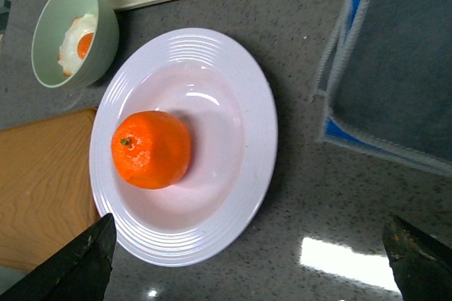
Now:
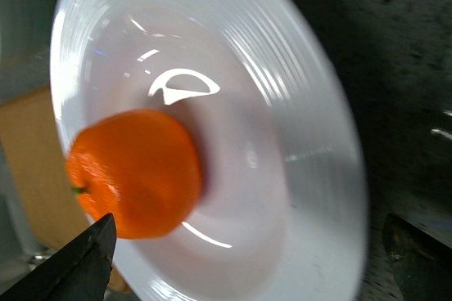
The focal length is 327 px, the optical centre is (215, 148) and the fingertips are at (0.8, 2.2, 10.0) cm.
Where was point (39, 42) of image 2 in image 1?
[93, 79]
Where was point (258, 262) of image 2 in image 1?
[219, 198]
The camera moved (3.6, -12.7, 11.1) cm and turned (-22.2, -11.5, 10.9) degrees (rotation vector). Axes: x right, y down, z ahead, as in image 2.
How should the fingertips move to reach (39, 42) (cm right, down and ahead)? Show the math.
Match in image 1: (93, 79)
Lens distortion: small
Without the rotation = (93, 79) rotated by (22.2, 11.5, -10.9) degrees = (126, -41)
Shift in x = 126 - 39 = 87 px
Pixels from centre = 126 - 215 = -89 px
Depth = (focal length * move right - pixels from centre * move ahead) / shift = (327 * 3.6 - (-89) * 11.1) / 87 = (1177.2 - (-987.9)) / 87 = 2165.1 / 87 = 24.9 cm
Right of the camera ≈ -13.6 cm
Down from the camera ≈ -8.2 cm
Offset = (right, down, depth) - fingertips = (-13.6, -8.2, 24.9) - (0.8, 2.2, 10.0) = (-14.4, -10.4, 14.9) cm
Between the fingers? no
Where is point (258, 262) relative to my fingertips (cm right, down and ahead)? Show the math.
Match in image 1: (219, 198)
Lens distortion: small
Without the rotation = (219, 198) rotated by (22.2, 11.5, -10.9) degrees = (284, 61)
Shift in y = 61 - 262 = -201 px
Pixels from centre = 61 - 148 = -87 px
Depth = (focal length * move down - pixels from centre * move ahead) / shift = (327 * (-12.7) - (-87) * 11.1) / (-201) = (-4152.9 - (-965.7)) / (-201) = -3187.2 / (-201) = 15.9 cm
Right of the camera = (x - centre x) * depth / focal length = (258 - 215) * 15.9 / 327 = 2.1 cm
Down from the camera = (y - centre y) * depth / focal length = (262 - 148) * 15.9 / 327 = 5.5 cm
Offset = (right, down, depth) - fingertips = (2.1, 5.5, 15.9) - (0.8, 2.2, 10.0) = (1.3, 3.3, 5.9) cm
Between the fingers? no
